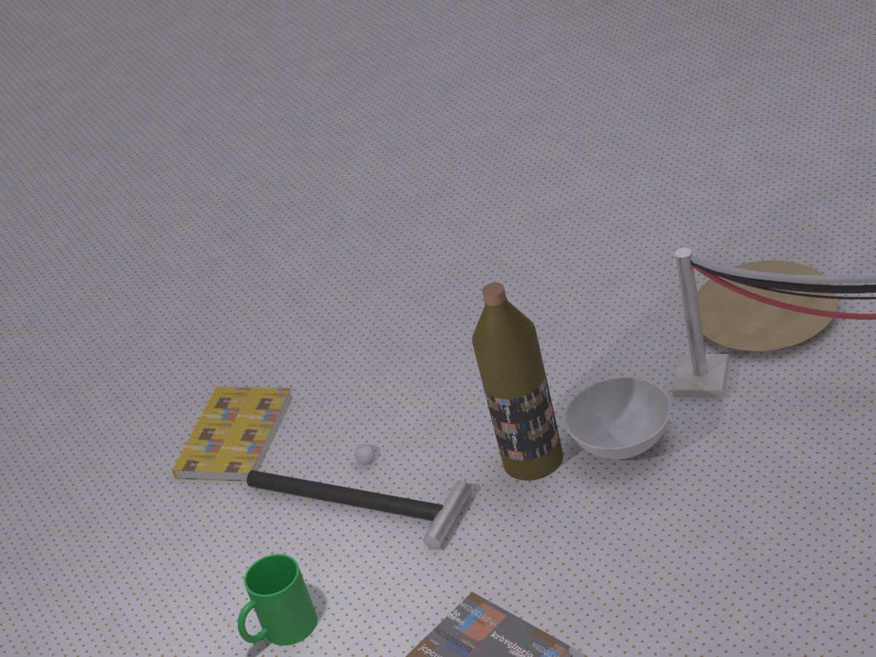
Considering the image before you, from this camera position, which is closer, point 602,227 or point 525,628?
point 525,628

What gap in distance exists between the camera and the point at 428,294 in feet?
9.056

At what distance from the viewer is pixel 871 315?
2308 mm

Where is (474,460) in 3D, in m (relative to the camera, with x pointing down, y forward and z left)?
(0.192, 2.420, -0.053)

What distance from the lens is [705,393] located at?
2418mm

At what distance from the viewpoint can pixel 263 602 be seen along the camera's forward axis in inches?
85.26

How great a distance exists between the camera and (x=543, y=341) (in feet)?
8.537

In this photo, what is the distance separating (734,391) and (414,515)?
0.500 metres

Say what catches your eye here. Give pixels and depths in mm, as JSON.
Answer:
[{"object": "bowl", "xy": [617, 417], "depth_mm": 2419}, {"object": "mug", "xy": [277, 601], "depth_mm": 2163}]

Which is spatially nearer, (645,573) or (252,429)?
(645,573)

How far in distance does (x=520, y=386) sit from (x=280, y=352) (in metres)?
0.593

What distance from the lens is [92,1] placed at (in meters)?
3.947

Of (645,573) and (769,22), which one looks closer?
(645,573)

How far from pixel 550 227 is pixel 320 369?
18.90 inches

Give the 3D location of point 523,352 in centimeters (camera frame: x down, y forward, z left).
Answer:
(3.3, 222.9, -11.4)

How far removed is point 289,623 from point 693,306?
28.17 inches

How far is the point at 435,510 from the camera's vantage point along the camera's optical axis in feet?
7.617

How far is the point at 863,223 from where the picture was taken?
8.746 ft
